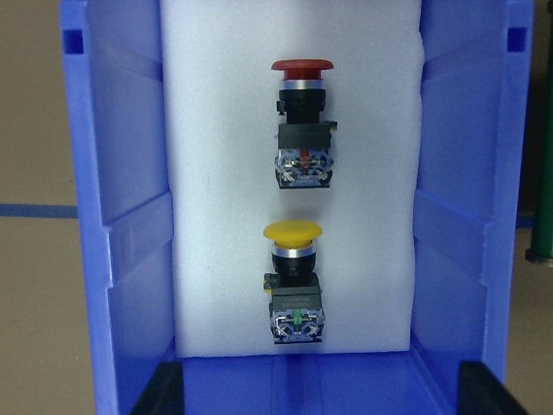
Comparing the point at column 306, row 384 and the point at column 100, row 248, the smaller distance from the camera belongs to the point at column 100, row 248.
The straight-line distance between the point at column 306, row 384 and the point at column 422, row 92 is 208mm.
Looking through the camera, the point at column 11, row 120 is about 335mm away.
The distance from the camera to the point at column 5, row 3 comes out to 322mm.
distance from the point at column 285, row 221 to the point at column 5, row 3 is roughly 250mm
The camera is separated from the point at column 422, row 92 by 297mm.
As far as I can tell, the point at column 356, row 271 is 318mm from the camera.
